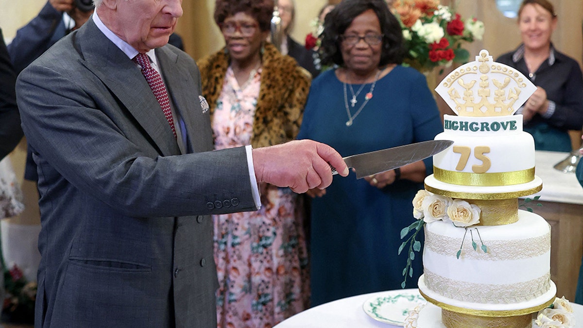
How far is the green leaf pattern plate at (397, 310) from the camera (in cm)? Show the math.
Opposite edges: (362, 308), (425, 301)
Actual size ≈ 19.4 cm
Size in pixels = √((425 − 362)² + (308 − 301)²) = 63 px
Focal length ≈ 650 px
Distance from the camera = focal length × actual size ÷ size in pixels = 650 × 19.4 ÷ 63 = 200.2 cm
